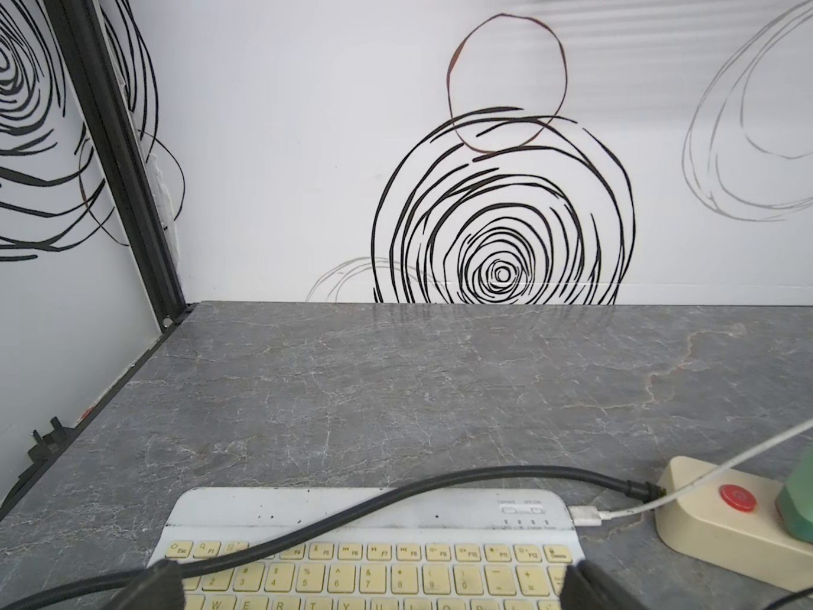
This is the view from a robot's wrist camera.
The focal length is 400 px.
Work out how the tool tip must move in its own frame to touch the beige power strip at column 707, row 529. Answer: right: 178 millimeters, down: 89 millimeters, forward: 86 millimeters
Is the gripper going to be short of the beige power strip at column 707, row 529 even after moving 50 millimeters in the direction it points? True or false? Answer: true
